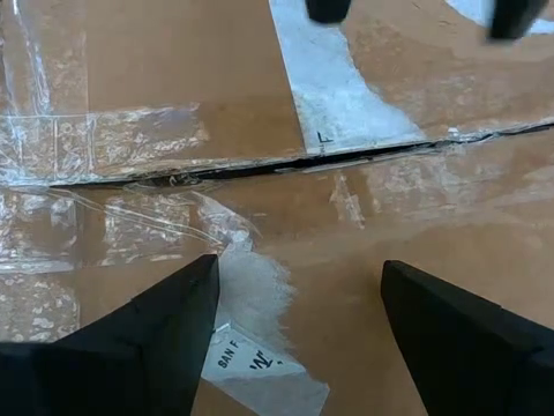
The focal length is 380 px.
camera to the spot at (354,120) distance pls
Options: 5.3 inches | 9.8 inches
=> 5.3 inches
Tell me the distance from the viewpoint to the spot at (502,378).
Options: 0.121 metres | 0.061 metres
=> 0.061 metres
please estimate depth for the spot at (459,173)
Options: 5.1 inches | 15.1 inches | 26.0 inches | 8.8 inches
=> 5.1 inches
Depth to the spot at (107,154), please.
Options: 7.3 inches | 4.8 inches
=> 4.8 inches
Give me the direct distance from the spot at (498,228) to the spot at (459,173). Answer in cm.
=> 2.1 centimetres
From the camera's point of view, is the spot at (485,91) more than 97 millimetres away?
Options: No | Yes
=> Yes
